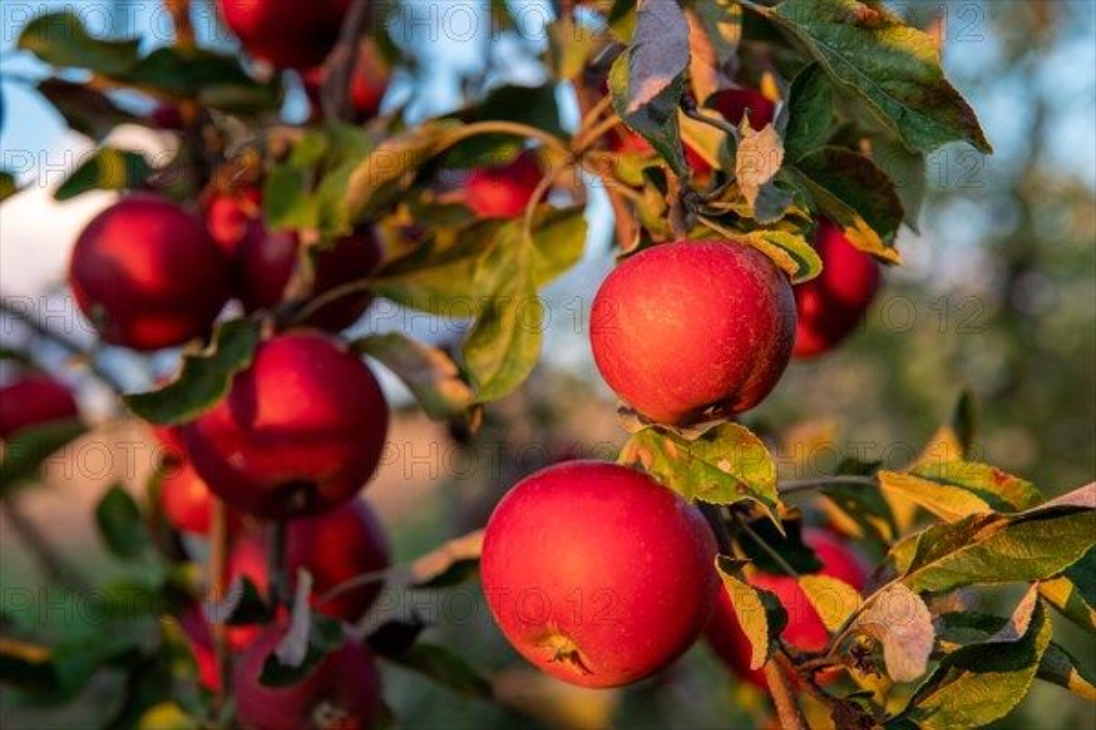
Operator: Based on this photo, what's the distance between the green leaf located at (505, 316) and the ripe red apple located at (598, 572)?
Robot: Taking depth into account, the green leaf located at (505, 316) and the ripe red apple located at (598, 572) are 12.0 centimetres apart.
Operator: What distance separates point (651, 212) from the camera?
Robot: Seen from the camera, point (651, 212) lies at a depth of 55.0 centimetres.
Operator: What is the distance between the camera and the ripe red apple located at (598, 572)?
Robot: Along the camera's viewing axis, the ripe red apple located at (598, 572) is 51.8 centimetres out.
